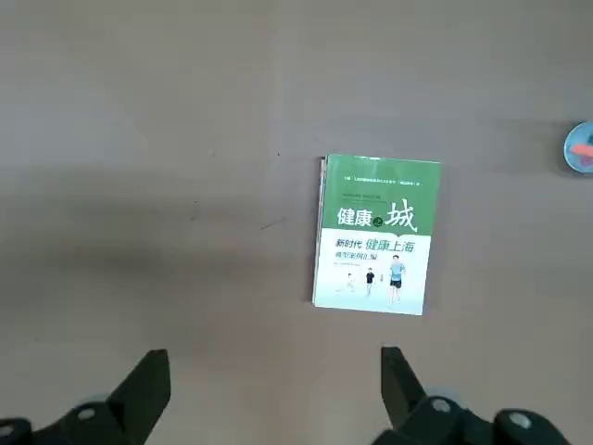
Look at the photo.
For this image, determine the depth of the thicker green-and-white book at x=378, y=234. No need to be exact.
555 mm
I'm wondering how far the point at x=347, y=137 is from the thicker green-and-white book at x=378, y=234. No need to be exact.
161 mm
The point at x=347, y=137 is how far from the camera? No need to be exact.
574 mm
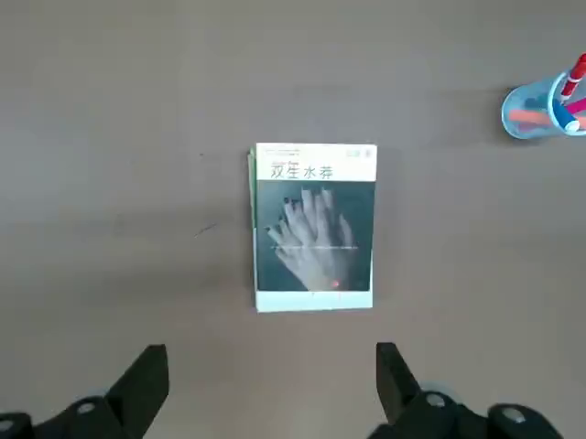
For this image, determine the depth of the point at x=559, y=412. No need to be exact.
629 mm
I'm wondering how far the point at x=137, y=54 is from the book at x=313, y=229. No need to be exact.
354 mm
The book at x=313, y=229 is how far from the camera? No need to be exact.
504 mm
